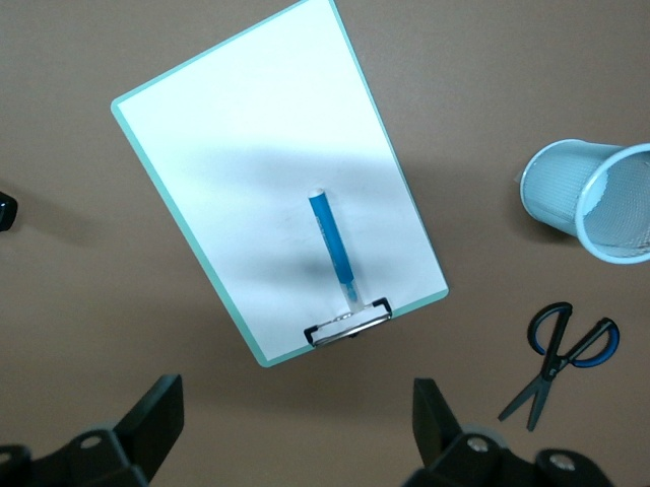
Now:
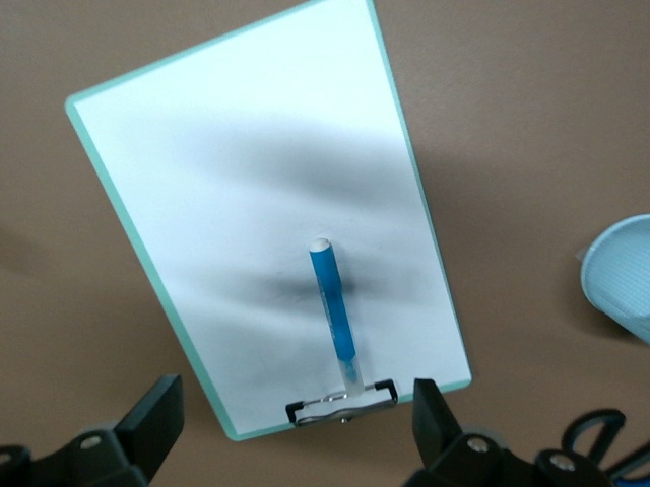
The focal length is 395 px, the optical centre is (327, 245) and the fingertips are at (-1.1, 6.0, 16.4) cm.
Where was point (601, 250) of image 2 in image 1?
[532, 171]
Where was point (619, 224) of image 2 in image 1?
[542, 150]
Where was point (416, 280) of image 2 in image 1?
[394, 213]
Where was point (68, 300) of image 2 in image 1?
[122, 265]
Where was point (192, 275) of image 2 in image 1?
[221, 230]
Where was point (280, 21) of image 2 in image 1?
[267, 25]
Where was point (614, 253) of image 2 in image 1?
[542, 172]
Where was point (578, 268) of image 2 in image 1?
[517, 188]
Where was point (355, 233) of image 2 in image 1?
[343, 181]
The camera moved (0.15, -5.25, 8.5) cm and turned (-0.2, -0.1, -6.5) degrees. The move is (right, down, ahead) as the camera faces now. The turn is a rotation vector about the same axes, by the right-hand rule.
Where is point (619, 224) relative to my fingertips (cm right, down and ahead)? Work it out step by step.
Same point in image 1: (542, 150)
Lens distortion: small
With the camera's turn undone = (542, 150) rotated by (0.2, 0.1, 6.5) degrees = (553, 173)
Parallax in x = 553 − 619 = -66 px
Pixels from centre = 553 − 327 = 226 px
Depth = (focal length × move right − pixels from centre × move ahead) ÷ parallax = (395 × 0.15 − 226 × 8.5) ÷ (-66) = (59.25 − 1921) ÷ (-66) = -1861.75 ÷ (-66) = 28.2 cm
Right of the camera ≈ 21.1 cm
Down from the camera ≈ -1.5 cm
From the fingertips = (right, down, depth) − fingertips = (21.1, -1.5, 28.2) − (-1.1, 6.0, 16.4) = (22.2, -7.5, 11.8) cm
Between the fingers? no
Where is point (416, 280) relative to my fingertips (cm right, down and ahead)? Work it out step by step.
Same point in image 1: (394, 213)
Lens distortion: small
With the camera's turn undone = (394, 213) rotated by (0.2, 0.1, 6.5) degrees = (398, 219)
Parallax in y = 219 − 280 = -61 px
Pixels from centre = 219 − 245 = -26 px
Depth = (focal length × move down − pixels from centre × move ahead) ÷ parallax = (395 × (-5.25) − (-26) × 8.5) ÷ (-61) = (-2073.75 − (-221)) ÷ (-61) = -1852.75 ÷ (-61) = 30.4 cm
Right of the camera = (x − centre x) × depth ÷ focal length = (416 − 327) × 30.4 ÷ 395 = 6.8 cm
Down from the camera = (y − centre y) × depth ÷ focal length = (280 − 245) × 30.4 ÷ 395 = 2.7 cm
From the fingertips = (right, down, depth) − fingertips = (6.8, 2.7, 30.4) − (-1.1, 6.0, 16.4) = (7.9, -3.3, 14.0) cm
Between the fingers? no
